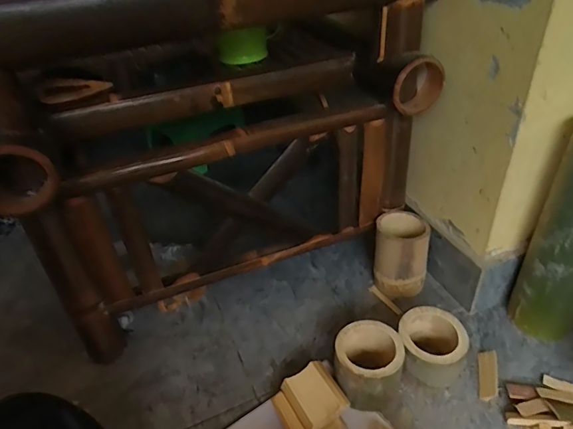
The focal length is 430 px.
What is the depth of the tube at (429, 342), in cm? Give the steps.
Endpoints: (434, 306), (435, 387)
Physical size ≈ 11.2 cm
Apparent size = √((435 - 434)² + (387 - 306)²) = 81 px
Distance from the camera = focal length × physical size / apparent size = 430 × 11.2 / 81 = 59.5 cm
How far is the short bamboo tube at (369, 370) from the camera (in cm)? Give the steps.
Endpoints: (369, 319), (369, 410)
Physical size ≈ 12.3 cm
Apparent size = 410 - 319 = 91 px
Distance from the camera = focal length × physical size / apparent size = 430 × 12.3 / 91 = 58.1 cm
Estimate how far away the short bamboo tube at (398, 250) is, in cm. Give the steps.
Endpoints: (403, 211), (399, 298)
Physical size ≈ 14.8 cm
Apparent size = √((403 - 399)² + (298 - 211)²) = 87 px
Distance from the camera = focal length × physical size / apparent size = 430 × 14.8 / 87 = 73.1 cm
